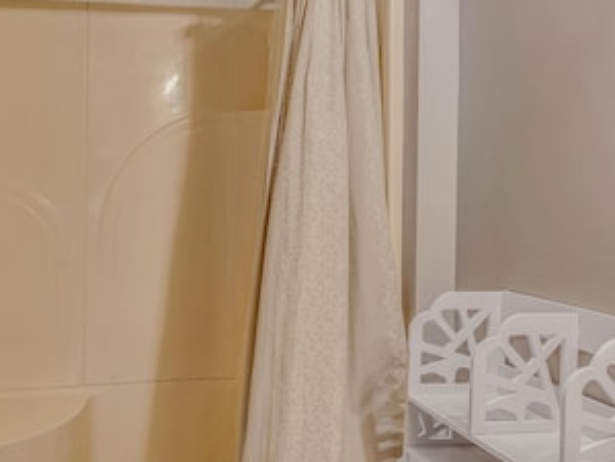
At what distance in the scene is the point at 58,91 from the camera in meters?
2.70

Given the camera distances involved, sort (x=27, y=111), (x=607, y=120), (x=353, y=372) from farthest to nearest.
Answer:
(x=27, y=111) > (x=353, y=372) > (x=607, y=120)

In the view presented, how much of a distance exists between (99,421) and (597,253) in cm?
189

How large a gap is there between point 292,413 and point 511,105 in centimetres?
76

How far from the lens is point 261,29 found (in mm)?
2789

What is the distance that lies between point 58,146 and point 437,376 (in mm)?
1579

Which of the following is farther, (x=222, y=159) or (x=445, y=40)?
(x=222, y=159)

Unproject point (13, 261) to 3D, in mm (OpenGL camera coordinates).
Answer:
(-916, -101, -2665)

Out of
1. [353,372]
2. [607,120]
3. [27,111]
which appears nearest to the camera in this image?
[607,120]

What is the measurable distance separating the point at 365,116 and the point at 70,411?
1393mm

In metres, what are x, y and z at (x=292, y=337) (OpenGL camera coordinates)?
(-0.03, -0.22, -1.71)

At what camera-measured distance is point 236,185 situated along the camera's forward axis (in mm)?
2803

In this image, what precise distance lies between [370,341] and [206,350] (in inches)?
46.4

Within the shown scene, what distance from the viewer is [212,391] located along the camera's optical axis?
279 cm

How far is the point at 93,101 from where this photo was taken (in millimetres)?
2724

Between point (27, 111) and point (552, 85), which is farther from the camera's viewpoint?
point (27, 111)

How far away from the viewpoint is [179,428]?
2762 mm

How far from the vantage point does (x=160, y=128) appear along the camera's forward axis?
109 inches

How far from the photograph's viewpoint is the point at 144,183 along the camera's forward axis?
9.08 feet

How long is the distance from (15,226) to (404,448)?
64.4 inches

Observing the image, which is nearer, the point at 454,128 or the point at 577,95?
the point at 577,95

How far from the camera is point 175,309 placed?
9.13 feet

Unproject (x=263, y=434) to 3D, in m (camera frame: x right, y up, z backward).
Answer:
(-0.09, -0.44, -1.77)
